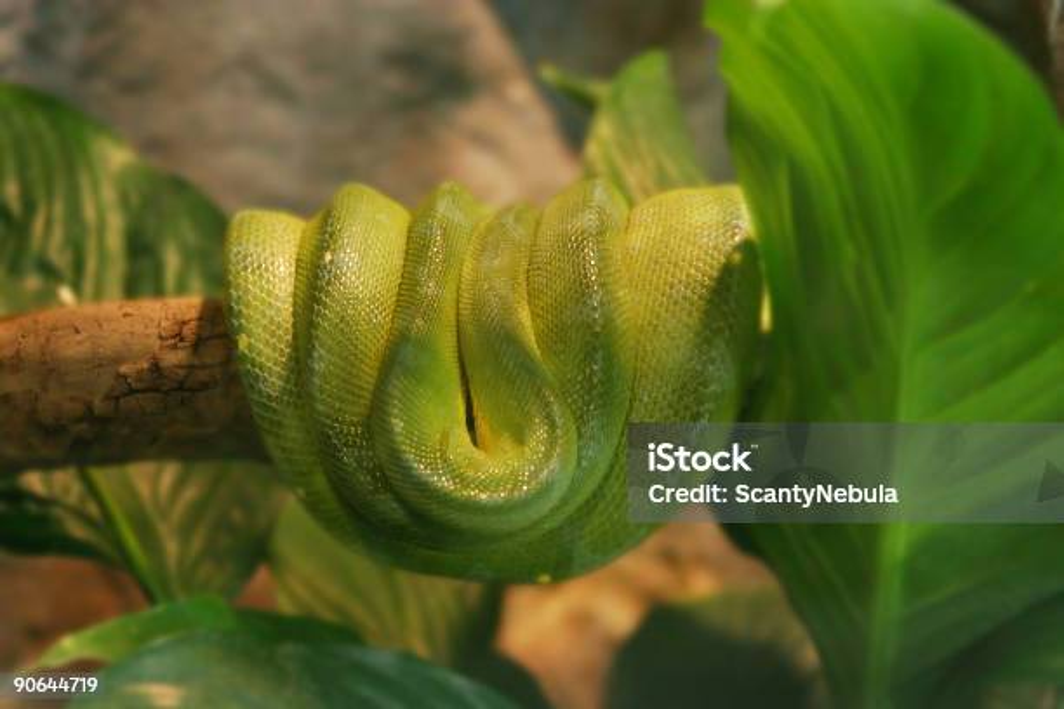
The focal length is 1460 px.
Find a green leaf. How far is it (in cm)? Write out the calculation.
Position in the image: (176, 624)
Edge pixels: (33, 666), (350, 631)
Size in pixels = sqrt((350 - 33)^2 + (666 - 631)^2) = 319 px
Physical size ≈ 12.0 cm
Distance = focal length * physical size / size in pixels = 1460 * 12.0 / 319 = 54.9 cm
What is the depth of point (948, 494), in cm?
51.0
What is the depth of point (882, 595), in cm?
54.4
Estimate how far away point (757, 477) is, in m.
0.495
